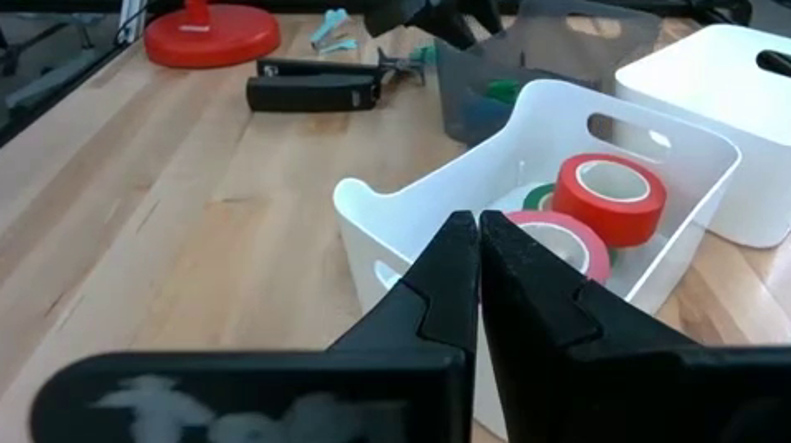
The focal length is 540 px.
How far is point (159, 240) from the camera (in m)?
0.339
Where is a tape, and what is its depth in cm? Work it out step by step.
Position in the image: (608, 197)
Endpoints: (557, 172), (658, 222)
Apparent size = √((658 − 557)² + (222 − 172)²) = 113 px
Actual size ≈ 5.9 cm
Distance = focal length × actual size ÷ apparent size = 540 × 5.9 ÷ 113 = 28.2 cm
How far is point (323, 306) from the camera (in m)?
0.297
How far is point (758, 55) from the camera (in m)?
0.472
